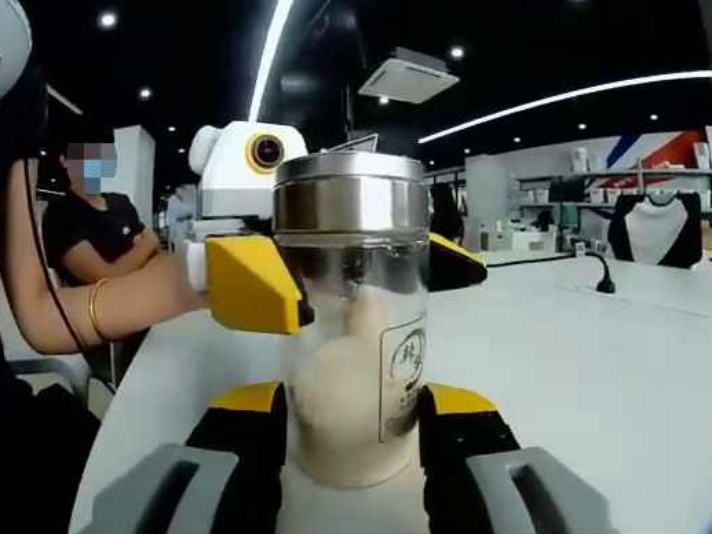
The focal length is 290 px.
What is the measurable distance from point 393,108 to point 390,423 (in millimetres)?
4727

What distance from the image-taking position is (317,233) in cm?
7.5

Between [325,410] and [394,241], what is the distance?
0.06 metres

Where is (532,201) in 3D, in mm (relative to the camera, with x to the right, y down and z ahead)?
(3323, -1198, 4665)

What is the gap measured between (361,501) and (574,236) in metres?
4.97

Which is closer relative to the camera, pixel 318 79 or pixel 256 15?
pixel 318 79

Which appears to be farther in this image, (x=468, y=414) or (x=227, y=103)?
(x=227, y=103)

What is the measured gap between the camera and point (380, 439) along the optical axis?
87mm

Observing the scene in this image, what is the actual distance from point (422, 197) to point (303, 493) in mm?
119

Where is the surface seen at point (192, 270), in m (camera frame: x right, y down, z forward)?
(-0.063, 0.002, 0.100)

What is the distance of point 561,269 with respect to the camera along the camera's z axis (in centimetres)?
58.2

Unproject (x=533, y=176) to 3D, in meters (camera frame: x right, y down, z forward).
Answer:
(3.403, -1.686, 4.625)

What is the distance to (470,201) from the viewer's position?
5263 millimetres

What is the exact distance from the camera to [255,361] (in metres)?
0.21

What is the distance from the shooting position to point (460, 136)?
16.831 ft

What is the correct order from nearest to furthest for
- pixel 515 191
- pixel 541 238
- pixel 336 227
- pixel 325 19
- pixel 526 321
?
pixel 336 227 → pixel 526 321 → pixel 325 19 → pixel 541 238 → pixel 515 191

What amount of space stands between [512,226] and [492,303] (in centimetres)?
391.9

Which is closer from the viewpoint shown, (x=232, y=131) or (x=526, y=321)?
(x=232, y=131)

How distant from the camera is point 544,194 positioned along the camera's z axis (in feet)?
14.49

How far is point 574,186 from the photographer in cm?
276.9

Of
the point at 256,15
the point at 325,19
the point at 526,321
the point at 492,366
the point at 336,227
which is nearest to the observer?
the point at 336,227

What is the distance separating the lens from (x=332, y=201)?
7.4cm
